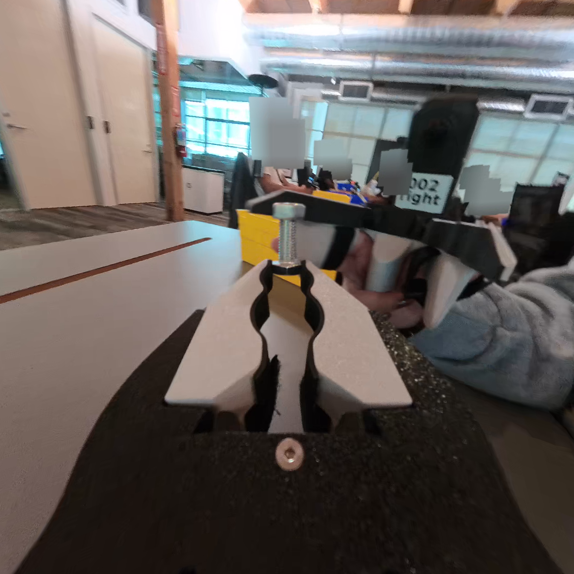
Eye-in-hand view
Tell me the distance between the spot at pixel (130, 226) and the spot at pixel (540, 348).
(A) 2.469 metres (B) 3.650 metres
(B)
Judging from the image, how far is the spot at pixel (350, 347) from the spot at pixel (324, 548)?
(A) 0.031 metres (B) 0.048 metres
(B)
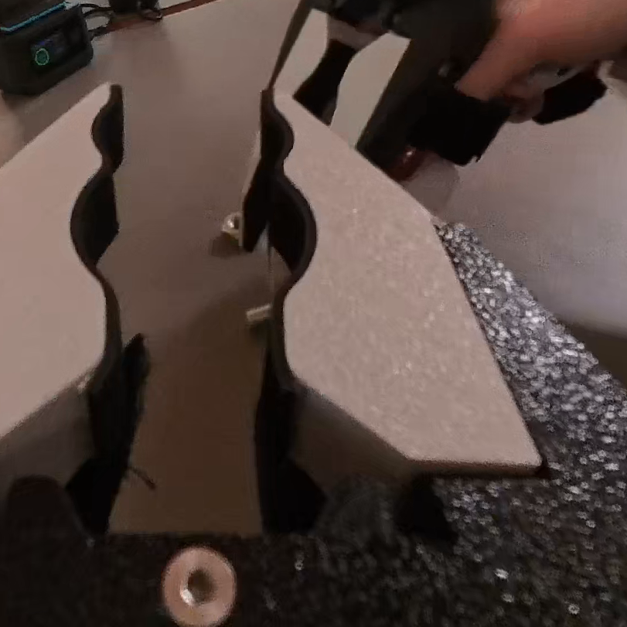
Tell me the distance between the spot at pixel (366, 556) and the spot at pixel (13, 7).
(A) 0.262 metres (B) 0.142 metres (C) 0.892 metres (D) 0.484 metres
(D)
Judging from the image, how far is the spot at pixel (366, 420) from the spot at pixel (495, 90)?
(A) 0.102 metres (B) 0.178 metres
(B)
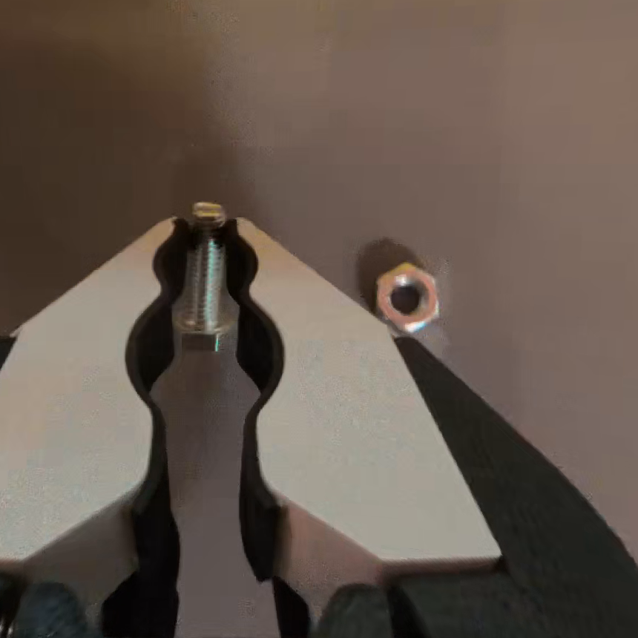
Tell me the distance between the spot at pixel (533, 70) and the spot at pixel (633, 253).
(A) 0.248 metres (B) 0.029 metres (C) 0.121 metres (D) 0.059 metres
(D)
Judging from the image, how far is the spot at pixel (227, 89) from the spot at pixel (369, 484)?
(A) 0.241 metres (B) 0.144 metres
(B)
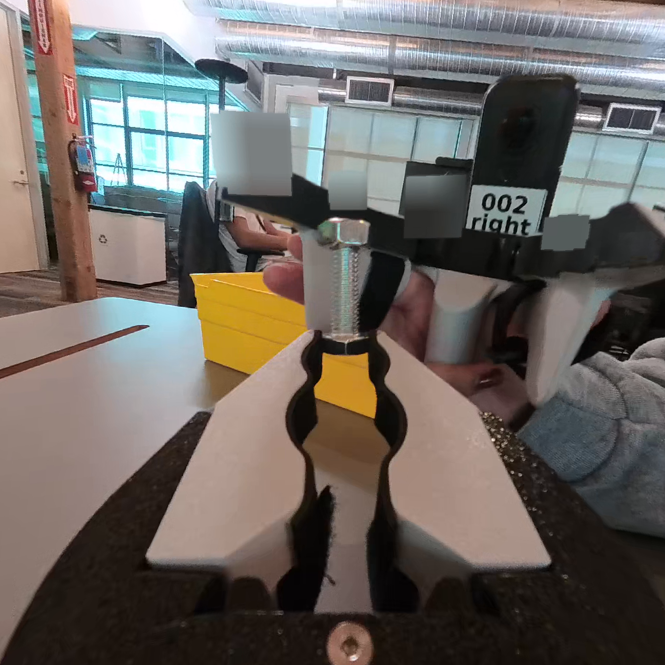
Tell me the distance between the spot at pixel (513, 429) and the spot at pixel (50, 75).
(A) 3.946 metres (B) 6.755 metres
(A)
Judging from the image, how far is the spot at pixel (455, 8) from the spot at pixel (178, 50)?
(A) 4.419 metres (B) 2.760 metres (C) 7.076 metres (D) 11.331 metres
(B)
